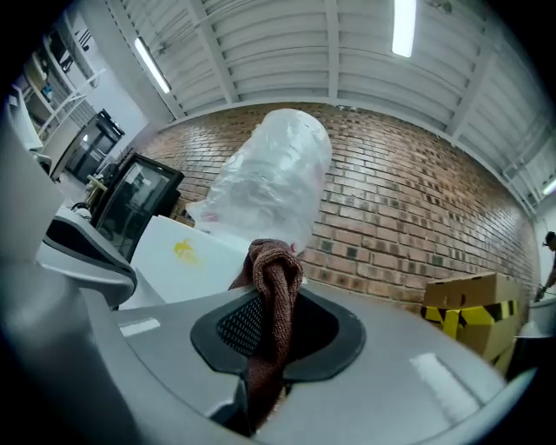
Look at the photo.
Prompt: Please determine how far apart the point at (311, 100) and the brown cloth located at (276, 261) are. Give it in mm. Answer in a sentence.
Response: A string stretched from the point at (311, 100) to the brown cloth located at (276, 261) would measure 1774 millimetres.

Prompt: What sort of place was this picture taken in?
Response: A workshop or warehouse-like room

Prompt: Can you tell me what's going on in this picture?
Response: A gripper holds a dark reddish-brown cloth in a room with a brick wall, a large plastic-wrapped object and a cardboard box with yellow and black tape.

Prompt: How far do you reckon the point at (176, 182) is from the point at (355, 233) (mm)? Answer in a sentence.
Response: The real-world distance between the point at (176, 182) and the point at (355, 233) is approximately 811 millimetres.

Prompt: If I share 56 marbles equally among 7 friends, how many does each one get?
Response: Each friend gets 8 marbles.

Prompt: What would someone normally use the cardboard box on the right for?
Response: Storing or shipping things

